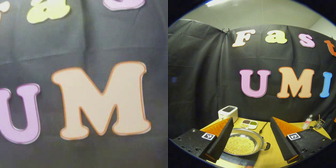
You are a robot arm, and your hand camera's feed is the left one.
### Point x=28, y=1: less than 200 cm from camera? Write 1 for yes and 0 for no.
1

